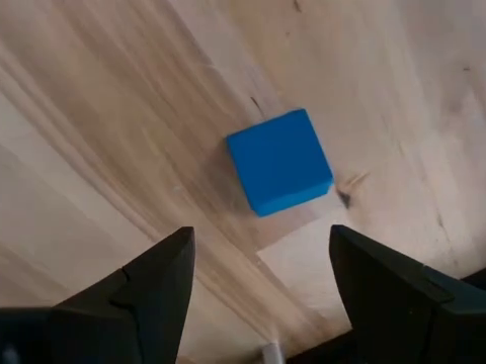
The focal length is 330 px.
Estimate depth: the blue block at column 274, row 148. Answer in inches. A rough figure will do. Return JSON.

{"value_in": 5}

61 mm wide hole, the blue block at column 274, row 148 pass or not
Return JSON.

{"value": true}

